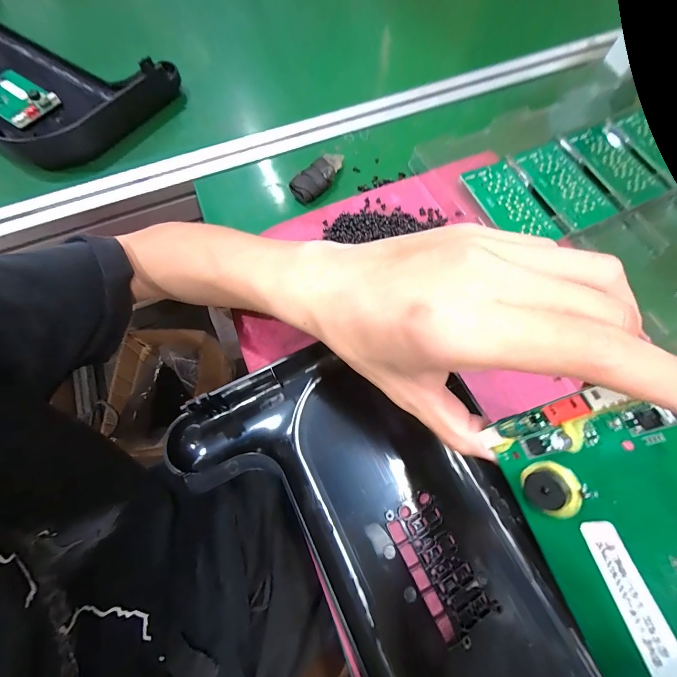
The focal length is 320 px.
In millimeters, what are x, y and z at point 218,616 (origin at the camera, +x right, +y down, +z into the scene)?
(-128, 297, 345)

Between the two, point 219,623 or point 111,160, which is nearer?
point 219,623

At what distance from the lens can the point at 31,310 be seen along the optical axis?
0.672ft

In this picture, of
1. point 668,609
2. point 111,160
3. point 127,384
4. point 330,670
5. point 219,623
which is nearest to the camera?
point 668,609

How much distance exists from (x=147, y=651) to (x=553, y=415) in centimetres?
38.8

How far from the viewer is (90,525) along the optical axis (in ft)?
0.865

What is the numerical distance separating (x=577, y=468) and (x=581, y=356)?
2.08 inches

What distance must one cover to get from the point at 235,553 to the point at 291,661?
0.130m

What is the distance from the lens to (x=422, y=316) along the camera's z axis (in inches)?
4.14

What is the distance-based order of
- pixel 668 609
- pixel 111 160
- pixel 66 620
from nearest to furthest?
pixel 668 609
pixel 66 620
pixel 111 160

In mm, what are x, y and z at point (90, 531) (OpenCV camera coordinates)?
(-202, 158, 264)

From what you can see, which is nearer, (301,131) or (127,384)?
(301,131)

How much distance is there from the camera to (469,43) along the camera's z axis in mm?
1058

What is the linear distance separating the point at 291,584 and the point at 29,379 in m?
0.341

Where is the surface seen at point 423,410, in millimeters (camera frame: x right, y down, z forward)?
(38, 32, 143)

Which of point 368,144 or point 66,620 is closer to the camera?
point 66,620

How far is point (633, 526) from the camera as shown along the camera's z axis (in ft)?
0.344

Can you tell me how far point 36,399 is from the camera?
21.1 cm

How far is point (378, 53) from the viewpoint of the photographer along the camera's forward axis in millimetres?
1104

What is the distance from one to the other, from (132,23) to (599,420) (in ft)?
3.183

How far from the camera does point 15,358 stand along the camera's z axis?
0.200 metres

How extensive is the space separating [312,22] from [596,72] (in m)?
0.856

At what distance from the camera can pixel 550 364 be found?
9.5 centimetres
